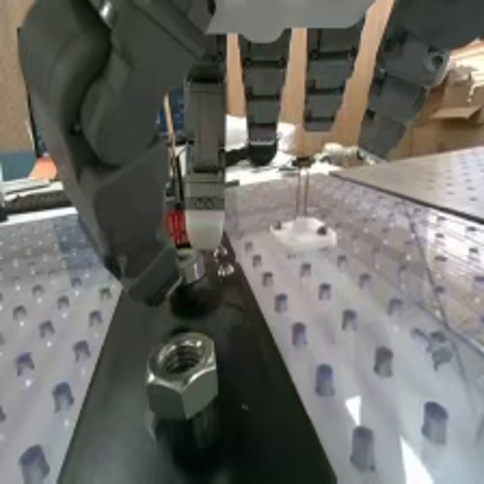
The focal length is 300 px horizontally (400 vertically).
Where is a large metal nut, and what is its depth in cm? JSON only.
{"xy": [182, 381], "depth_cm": 7.5}
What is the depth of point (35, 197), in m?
0.878
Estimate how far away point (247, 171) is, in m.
0.955
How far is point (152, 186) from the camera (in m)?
0.081
